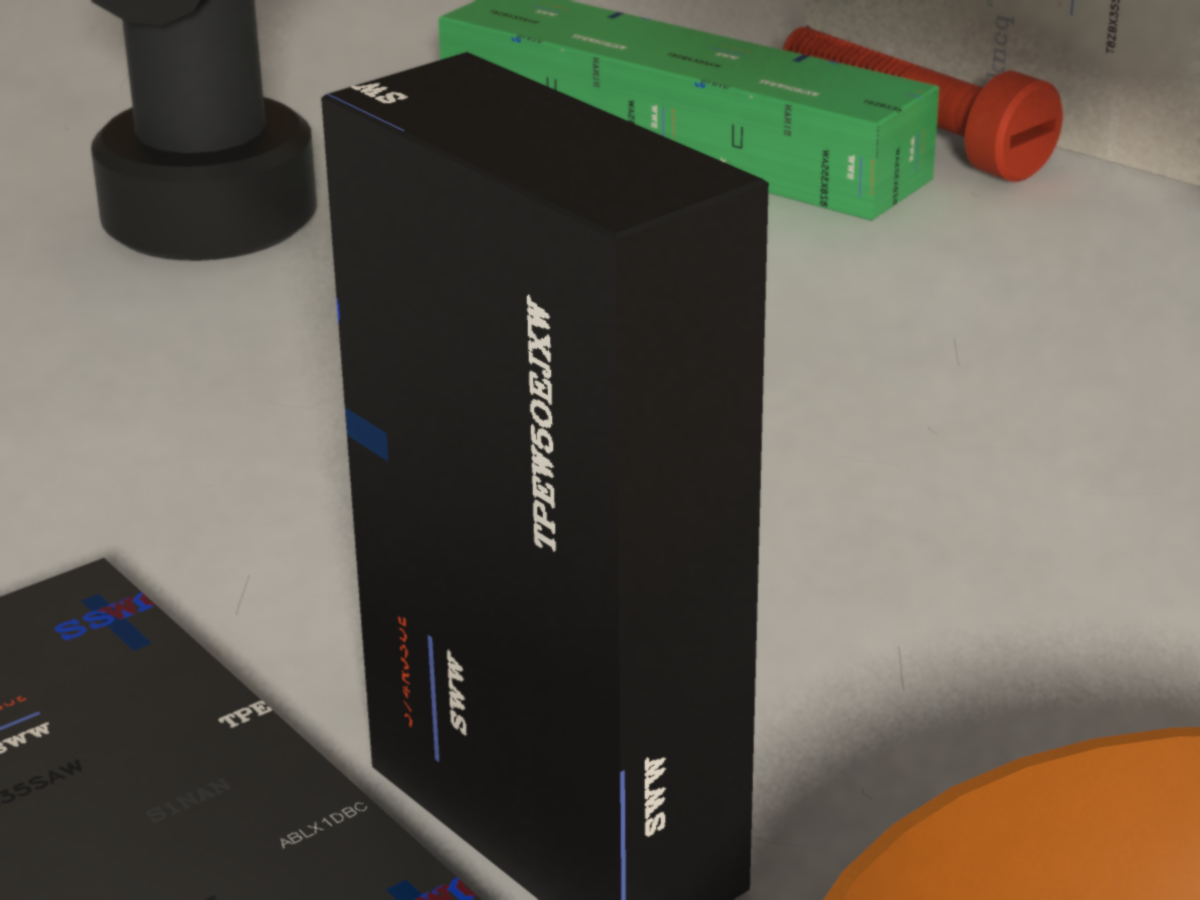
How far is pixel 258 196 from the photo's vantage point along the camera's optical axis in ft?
2.616

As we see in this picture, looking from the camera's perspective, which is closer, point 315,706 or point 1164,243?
point 315,706

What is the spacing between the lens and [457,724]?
0.518 meters

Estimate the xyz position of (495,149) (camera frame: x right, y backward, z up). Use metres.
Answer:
(-0.020, -0.447, 0.057)

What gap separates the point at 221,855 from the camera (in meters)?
0.507

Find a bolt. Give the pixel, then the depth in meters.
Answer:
[987, 116], 0.837 meters

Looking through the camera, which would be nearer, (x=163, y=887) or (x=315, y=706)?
(x=163, y=887)

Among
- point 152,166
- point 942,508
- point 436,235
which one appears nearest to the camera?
point 436,235

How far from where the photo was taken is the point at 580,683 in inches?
18.59

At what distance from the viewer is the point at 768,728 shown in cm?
57.1

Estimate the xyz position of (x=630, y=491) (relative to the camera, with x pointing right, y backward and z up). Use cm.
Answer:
(0.6, -44.1, -0.8)

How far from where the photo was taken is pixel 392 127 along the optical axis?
45.7cm

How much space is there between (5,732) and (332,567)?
0.116 metres

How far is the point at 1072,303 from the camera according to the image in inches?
30.28

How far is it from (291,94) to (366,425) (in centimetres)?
46.2

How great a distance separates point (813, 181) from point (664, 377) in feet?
1.353

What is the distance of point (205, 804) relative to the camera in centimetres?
52.3

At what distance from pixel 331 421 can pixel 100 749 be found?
0.186 meters
